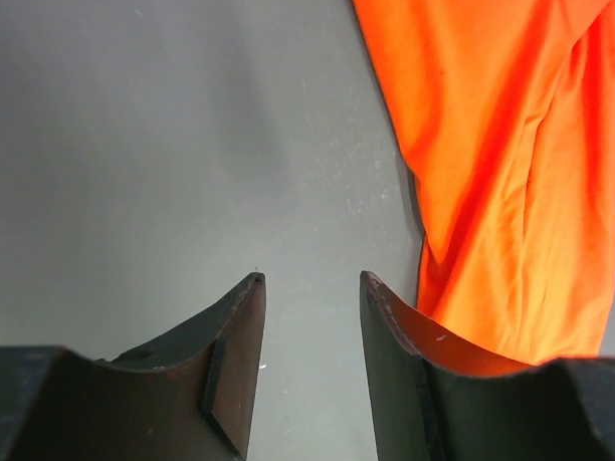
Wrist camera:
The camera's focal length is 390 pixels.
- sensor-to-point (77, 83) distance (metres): 0.161
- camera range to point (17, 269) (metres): 0.179
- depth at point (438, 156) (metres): 0.218
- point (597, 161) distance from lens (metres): 0.267
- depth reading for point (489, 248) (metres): 0.256
